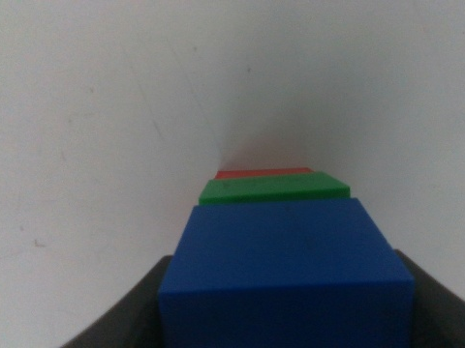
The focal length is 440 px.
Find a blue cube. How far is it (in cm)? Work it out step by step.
Position in the image: (287, 276)
Endpoints: (167, 273), (408, 273)
Size in pixels = 408 − 167 = 241 px
Real size ≈ 5.5 cm
Depth = focal length × real size / size in pixels = 440 × 5.5 / 241 = 10.0 cm
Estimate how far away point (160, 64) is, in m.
0.23
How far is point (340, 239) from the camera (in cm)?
11.8
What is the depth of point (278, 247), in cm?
11.2
